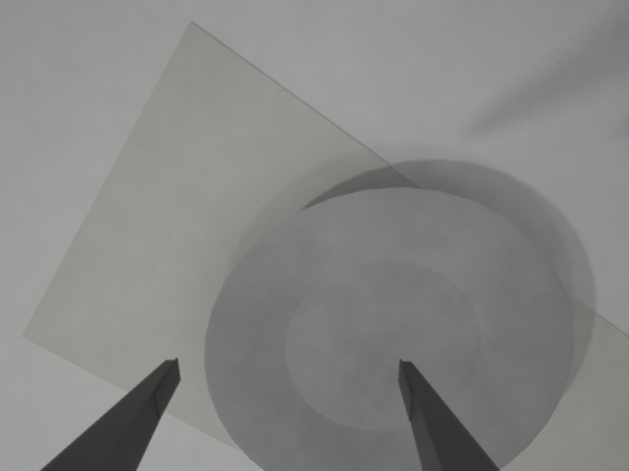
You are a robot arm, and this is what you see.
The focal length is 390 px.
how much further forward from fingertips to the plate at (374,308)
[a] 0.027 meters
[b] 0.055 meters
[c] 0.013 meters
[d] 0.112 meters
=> [d]
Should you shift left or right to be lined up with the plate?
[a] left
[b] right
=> [b]
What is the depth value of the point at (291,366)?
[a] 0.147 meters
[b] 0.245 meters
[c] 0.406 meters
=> [b]
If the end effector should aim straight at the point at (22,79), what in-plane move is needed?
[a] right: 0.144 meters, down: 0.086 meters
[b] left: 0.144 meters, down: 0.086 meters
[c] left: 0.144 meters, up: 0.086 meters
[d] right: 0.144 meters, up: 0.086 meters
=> [c]
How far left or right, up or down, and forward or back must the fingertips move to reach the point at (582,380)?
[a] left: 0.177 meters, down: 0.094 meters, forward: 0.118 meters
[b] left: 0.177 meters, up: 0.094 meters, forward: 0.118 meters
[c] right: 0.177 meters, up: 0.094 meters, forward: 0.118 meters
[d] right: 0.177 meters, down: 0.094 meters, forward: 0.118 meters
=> [d]
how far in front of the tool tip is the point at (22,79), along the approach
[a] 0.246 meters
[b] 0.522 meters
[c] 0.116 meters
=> [c]
